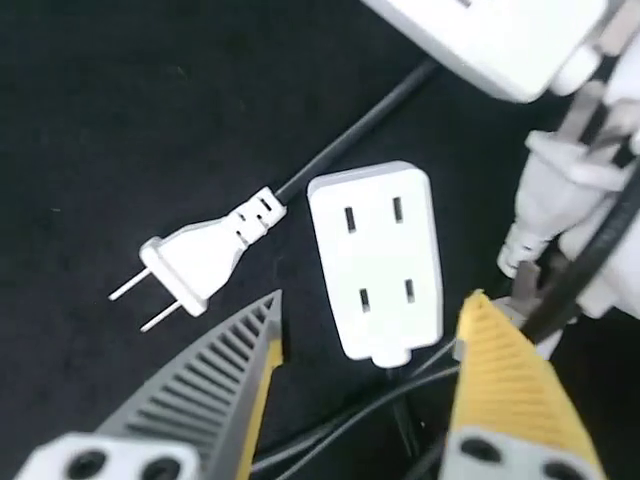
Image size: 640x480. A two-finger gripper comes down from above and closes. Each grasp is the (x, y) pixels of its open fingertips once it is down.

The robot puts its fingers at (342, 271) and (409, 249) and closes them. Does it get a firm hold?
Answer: No

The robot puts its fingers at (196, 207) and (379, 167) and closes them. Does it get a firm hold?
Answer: No

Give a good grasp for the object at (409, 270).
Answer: [[288, 277], [466, 238]]

